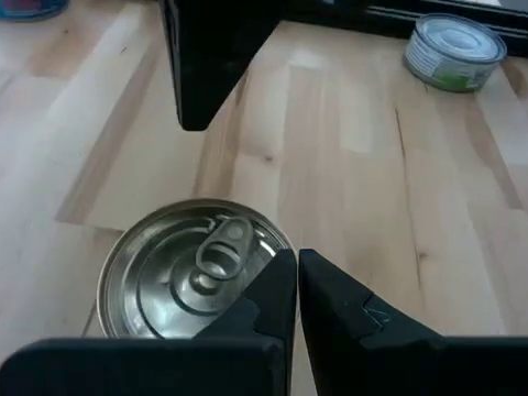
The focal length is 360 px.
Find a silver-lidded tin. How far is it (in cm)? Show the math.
Location: (455, 50)
Opposite edges: (412, 37), (493, 69)
Size in the image = √((493 − 412)² + (69 − 37)²) = 87 px
Real size ≈ 7.8 cm
Distance from the camera = focal length × real size / size in the image = 360 × 7.8 / 87 = 32.3 cm
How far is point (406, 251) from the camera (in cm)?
21.9
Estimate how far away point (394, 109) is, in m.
0.30
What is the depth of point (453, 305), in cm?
20.1
